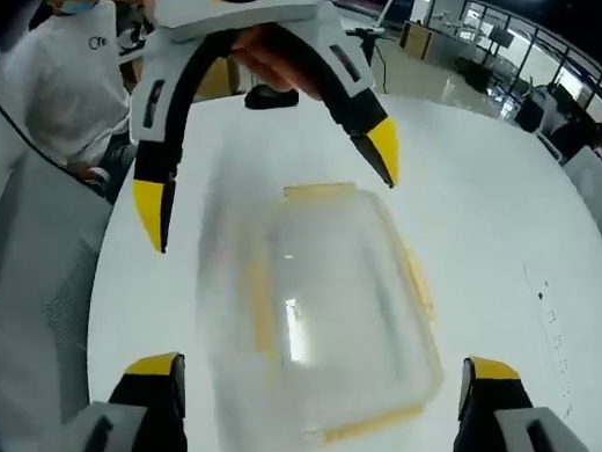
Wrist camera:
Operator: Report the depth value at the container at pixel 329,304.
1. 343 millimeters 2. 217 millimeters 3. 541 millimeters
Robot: 2. 217 millimeters
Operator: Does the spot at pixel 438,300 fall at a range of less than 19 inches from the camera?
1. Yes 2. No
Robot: 1. Yes
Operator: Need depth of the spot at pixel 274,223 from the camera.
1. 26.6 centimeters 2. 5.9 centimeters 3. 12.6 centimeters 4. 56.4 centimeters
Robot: 1. 26.6 centimeters
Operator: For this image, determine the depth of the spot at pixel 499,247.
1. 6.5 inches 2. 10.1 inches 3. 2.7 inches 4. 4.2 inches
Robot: 2. 10.1 inches
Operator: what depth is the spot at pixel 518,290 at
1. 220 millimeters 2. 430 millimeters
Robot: 1. 220 millimeters
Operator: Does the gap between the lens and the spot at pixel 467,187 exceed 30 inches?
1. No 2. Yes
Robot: 1. No
